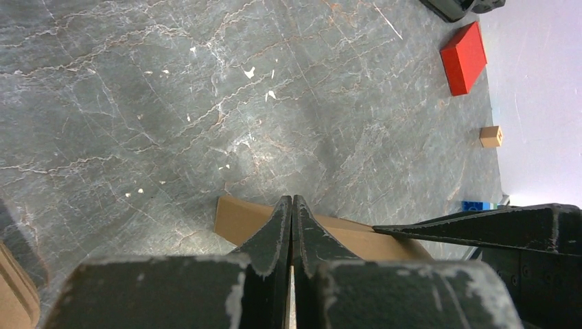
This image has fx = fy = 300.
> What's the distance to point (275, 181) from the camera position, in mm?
Maybe 246mm.
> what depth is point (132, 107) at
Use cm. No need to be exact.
About 18cm.
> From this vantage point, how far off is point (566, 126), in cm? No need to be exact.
Roughly 59cm from the viewpoint.
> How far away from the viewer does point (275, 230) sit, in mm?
Looks like 97mm.
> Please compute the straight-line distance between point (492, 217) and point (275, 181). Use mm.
Looks like 152mm.
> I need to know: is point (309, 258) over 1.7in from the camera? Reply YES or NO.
YES
